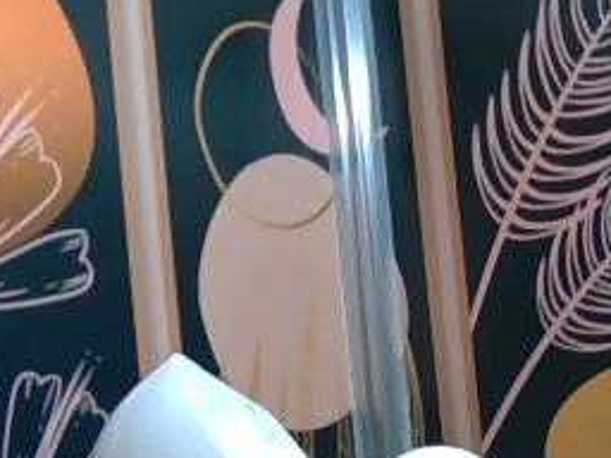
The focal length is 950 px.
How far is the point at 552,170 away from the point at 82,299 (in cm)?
40.9

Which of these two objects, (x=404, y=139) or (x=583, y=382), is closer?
(x=583, y=382)

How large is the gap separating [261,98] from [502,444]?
0.381m

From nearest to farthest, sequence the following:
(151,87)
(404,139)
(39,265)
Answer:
(39,265) < (151,87) < (404,139)

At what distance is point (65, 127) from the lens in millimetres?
706

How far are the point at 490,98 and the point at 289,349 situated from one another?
0.954 ft

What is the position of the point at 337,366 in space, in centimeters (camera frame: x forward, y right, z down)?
(89.7, 3.1, 13.1)

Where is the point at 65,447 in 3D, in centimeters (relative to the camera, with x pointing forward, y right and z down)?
(65.7, -16.4, 15.0)

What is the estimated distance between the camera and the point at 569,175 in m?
0.810

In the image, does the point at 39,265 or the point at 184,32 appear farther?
the point at 184,32

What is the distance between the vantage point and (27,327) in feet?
2.139

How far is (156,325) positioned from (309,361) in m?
0.179

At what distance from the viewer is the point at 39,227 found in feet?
2.214

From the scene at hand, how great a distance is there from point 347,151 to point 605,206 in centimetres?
26.2

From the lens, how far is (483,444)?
85.1 centimetres

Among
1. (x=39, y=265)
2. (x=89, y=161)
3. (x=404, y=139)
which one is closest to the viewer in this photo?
(x=39, y=265)

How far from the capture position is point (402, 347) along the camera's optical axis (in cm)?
90.6

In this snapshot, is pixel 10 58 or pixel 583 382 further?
pixel 583 382

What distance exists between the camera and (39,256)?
2.200 ft

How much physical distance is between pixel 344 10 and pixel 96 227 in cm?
36.8

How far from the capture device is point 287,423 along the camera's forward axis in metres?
0.831

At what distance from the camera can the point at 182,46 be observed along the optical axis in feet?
2.649

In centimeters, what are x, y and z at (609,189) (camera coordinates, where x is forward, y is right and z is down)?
(78.5, 25.7, -3.4)
